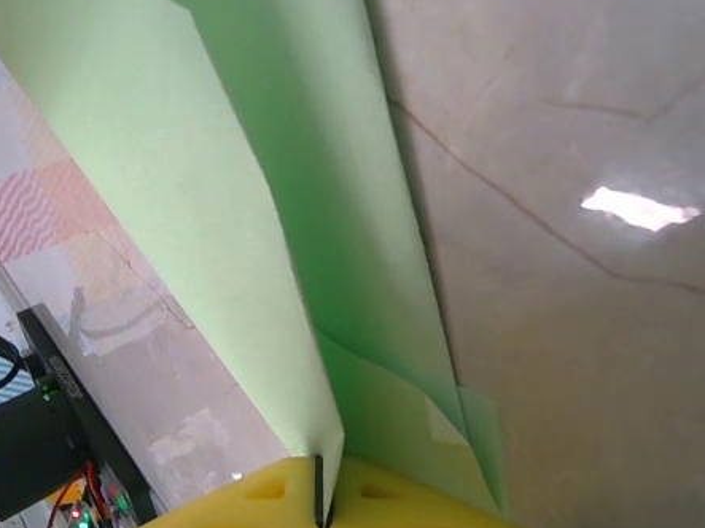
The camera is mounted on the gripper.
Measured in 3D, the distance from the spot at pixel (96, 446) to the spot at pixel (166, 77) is 12 inches.
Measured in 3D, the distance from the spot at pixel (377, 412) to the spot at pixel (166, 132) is 2 inches.
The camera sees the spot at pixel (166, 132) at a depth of 3 inches.
